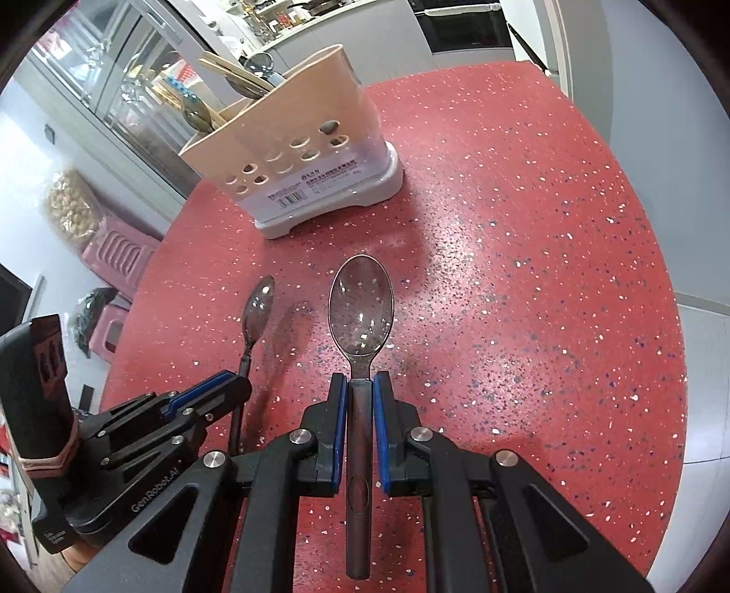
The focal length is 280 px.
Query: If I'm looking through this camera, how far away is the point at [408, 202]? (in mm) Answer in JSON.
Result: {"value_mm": 214}
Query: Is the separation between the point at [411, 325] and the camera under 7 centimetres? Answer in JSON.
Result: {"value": false}
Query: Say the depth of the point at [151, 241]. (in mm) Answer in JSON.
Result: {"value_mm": 1183}
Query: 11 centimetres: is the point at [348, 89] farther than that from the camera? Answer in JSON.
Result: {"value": true}
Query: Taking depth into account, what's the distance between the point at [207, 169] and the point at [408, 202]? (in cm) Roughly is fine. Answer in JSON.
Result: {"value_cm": 17}
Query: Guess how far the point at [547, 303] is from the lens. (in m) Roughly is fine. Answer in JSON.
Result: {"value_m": 0.13}
